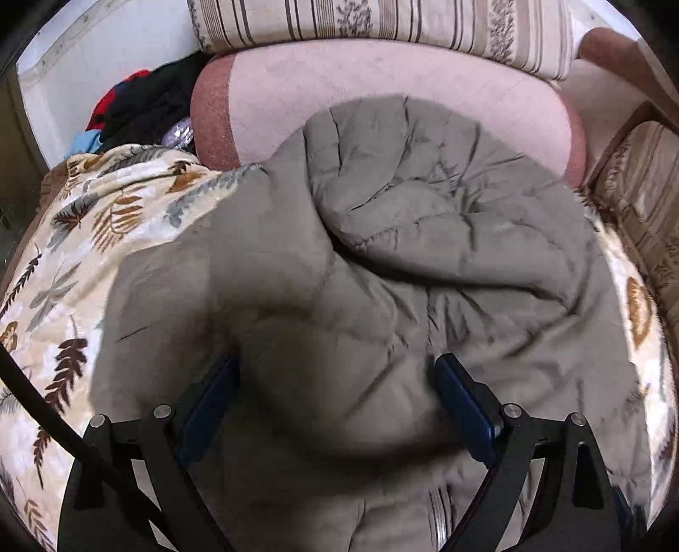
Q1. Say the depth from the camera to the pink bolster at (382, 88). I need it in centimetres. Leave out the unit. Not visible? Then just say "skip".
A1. 29.9

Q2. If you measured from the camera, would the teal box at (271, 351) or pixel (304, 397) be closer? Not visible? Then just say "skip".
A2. skip

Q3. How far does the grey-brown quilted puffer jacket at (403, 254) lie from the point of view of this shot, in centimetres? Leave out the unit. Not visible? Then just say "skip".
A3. 10.4

